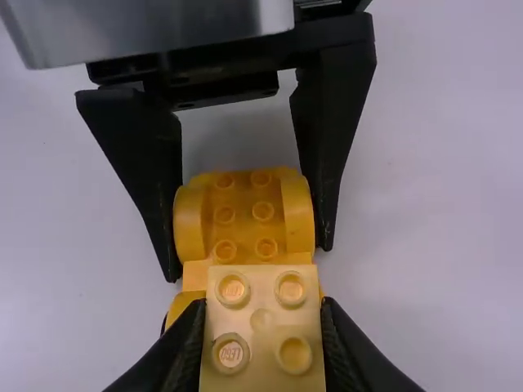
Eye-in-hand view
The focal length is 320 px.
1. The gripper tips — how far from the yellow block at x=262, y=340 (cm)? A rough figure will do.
1 centimeter
